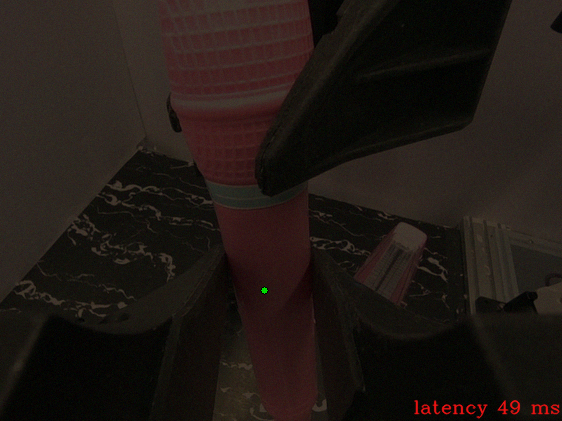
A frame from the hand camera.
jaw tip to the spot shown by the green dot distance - 2.0 centimeters
